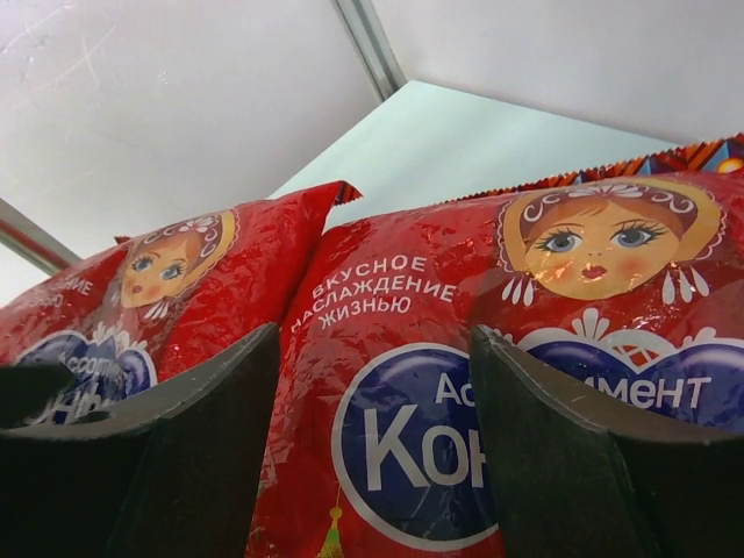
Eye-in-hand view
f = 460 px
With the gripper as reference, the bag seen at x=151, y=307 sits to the left.
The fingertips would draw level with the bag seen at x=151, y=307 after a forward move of 3 centimetres.
